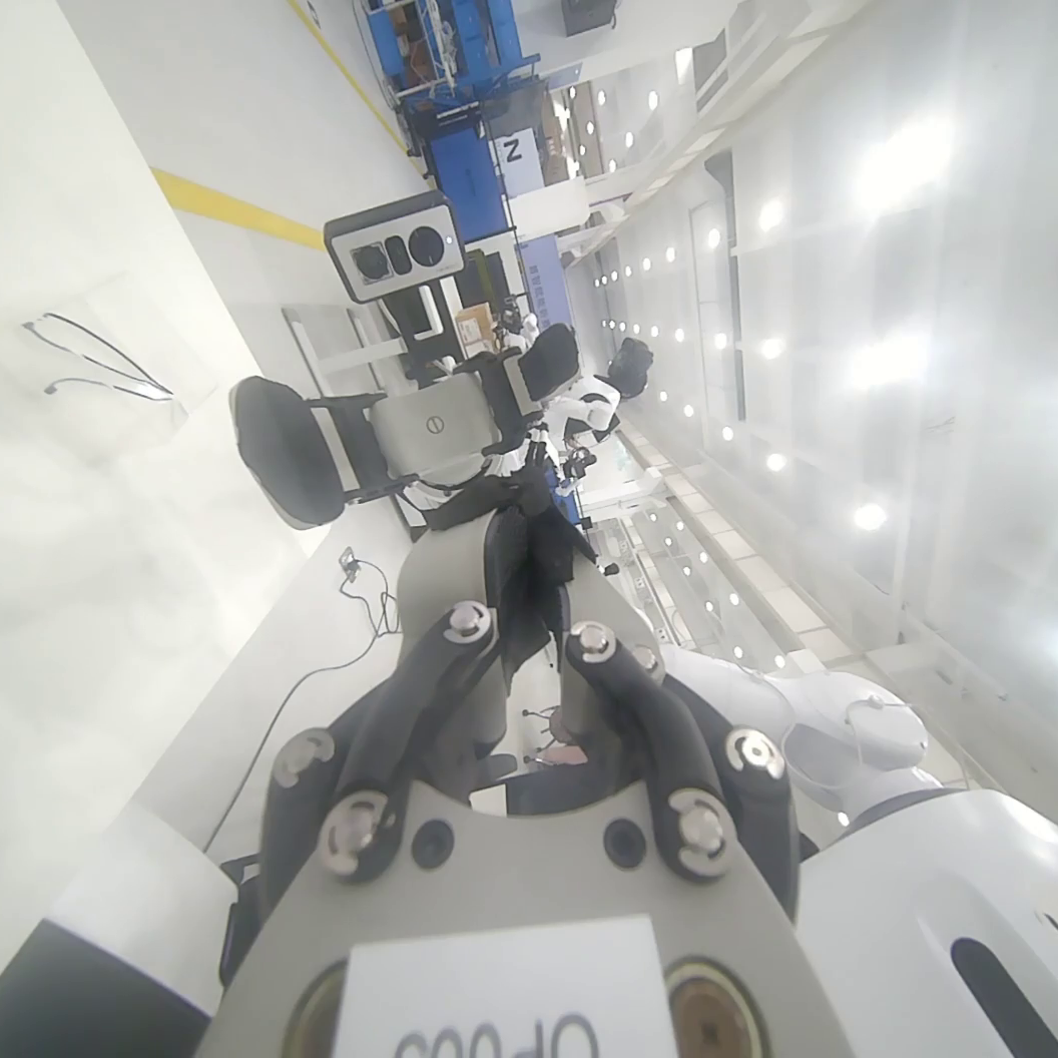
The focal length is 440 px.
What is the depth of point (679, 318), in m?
6.87
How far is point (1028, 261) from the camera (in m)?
3.32
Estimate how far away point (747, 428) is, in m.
6.46
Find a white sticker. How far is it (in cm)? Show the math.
Position in the image: (571, 990)
Edge pixels: (346, 986), (663, 986)
Apparent span = 663 − 346 = 317 px
Physical span ≈ 3.4 cm
Distance = focal length × physical span / apparent span = 440 × 3.4 / 317 = 4.7 cm
